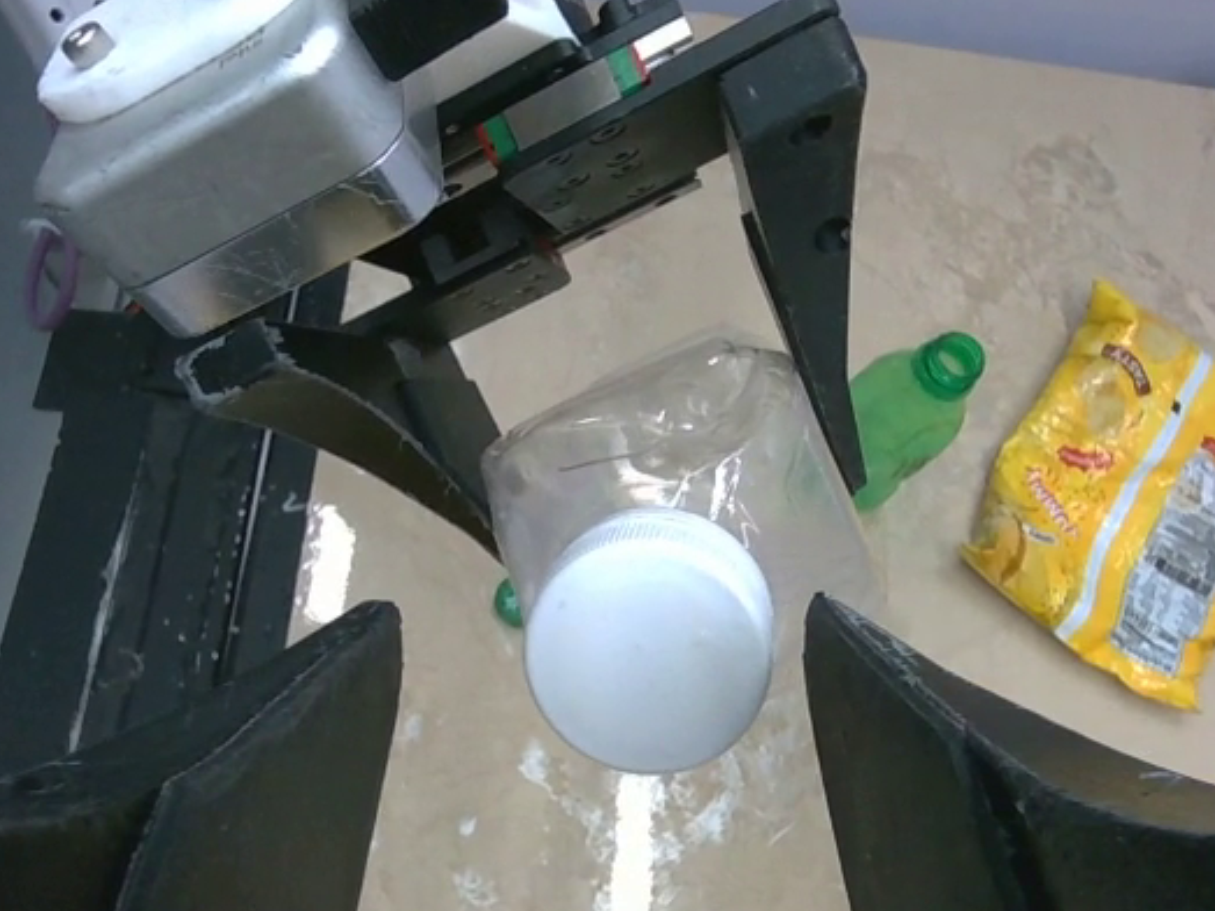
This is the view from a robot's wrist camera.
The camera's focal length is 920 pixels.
Suppose the white cap seen at x=649, y=621 and the green bottle seen at x=911, y=391 swapped positions. From the camera's view, which side of the green bottle seen at x=911, y=391 would the white cap seen at x=649, y=621 sit on, left or right?
Right
If arms enter from the left and right edges of the photo and the nearer arm always does the grasp, should the left arm take the green bottle seen at x=911, y=391?
No
